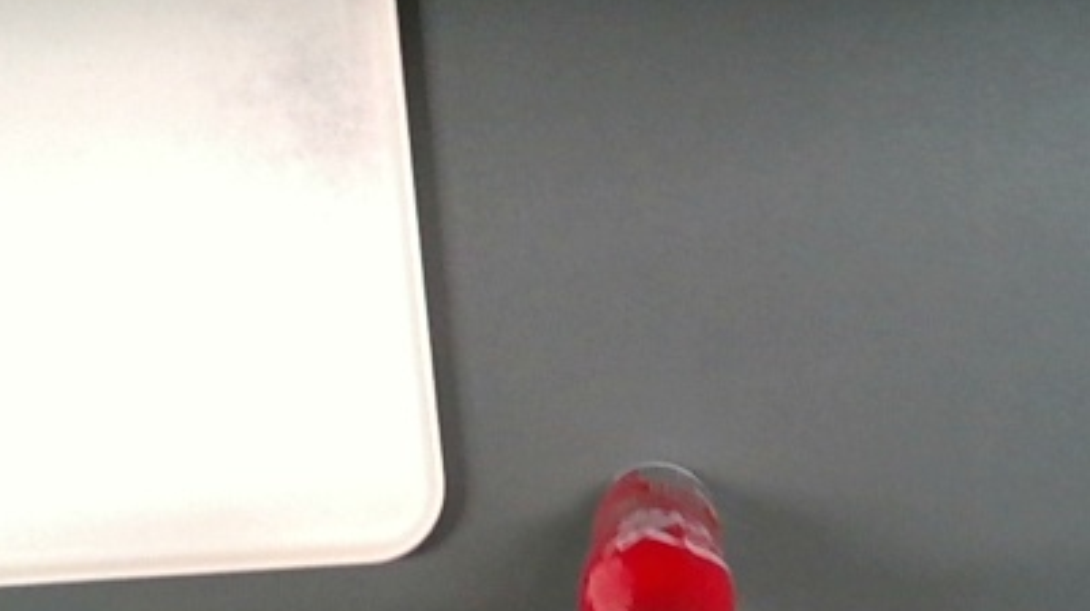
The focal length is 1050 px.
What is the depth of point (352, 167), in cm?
43.1
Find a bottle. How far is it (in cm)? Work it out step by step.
Location: (656, 582)
Edges: (580, 609), (732, 609)
Apparent size = 732 - 580 = 152 px
True size ≈ 4.7 cm
Depth = focal length · true size / apparent size = 1050 · 4.7 / 152 = 32.5 cm
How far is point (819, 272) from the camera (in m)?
0.428
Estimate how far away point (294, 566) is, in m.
0.449
